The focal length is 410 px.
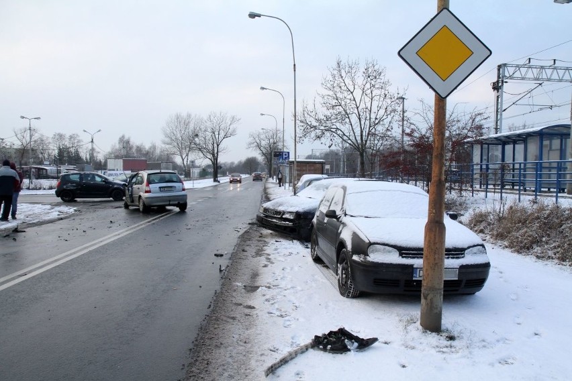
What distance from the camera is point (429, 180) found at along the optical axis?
15828 mm

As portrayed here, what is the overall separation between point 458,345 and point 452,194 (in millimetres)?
12639

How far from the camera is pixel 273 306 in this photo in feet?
16.5

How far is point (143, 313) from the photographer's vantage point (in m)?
4.82

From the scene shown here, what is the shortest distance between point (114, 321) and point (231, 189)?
36.5 m

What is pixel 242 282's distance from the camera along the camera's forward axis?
615 cm

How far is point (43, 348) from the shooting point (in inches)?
150

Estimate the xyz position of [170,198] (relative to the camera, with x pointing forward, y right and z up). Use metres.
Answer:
(15.91, -4.46, -0.30)

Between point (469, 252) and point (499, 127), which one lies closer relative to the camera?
point (469, 252)

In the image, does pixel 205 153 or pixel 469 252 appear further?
pixel 205 153

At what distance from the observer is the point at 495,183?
45.6ft

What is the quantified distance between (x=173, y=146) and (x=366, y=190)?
220ft

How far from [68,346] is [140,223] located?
9.10 m

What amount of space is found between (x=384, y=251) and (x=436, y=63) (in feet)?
6.92

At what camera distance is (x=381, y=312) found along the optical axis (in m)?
4.64

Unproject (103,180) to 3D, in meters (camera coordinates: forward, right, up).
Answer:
(21.92, -9.73, 0.52)

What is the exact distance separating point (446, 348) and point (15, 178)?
13212 millimetres

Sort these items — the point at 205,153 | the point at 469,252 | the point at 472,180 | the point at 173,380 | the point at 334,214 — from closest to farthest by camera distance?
the point at 173,380
the point at 469,252
the point at 334,214
the point at 472,180
the point at 205,153

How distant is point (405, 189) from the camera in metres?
6.79

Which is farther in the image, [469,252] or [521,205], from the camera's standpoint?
[521,205]

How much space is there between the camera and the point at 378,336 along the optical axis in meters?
3.97

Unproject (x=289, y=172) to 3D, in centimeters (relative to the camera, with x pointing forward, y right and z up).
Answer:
(4475, 40, 201)

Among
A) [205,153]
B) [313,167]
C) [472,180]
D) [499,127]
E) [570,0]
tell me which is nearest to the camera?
[570,0]
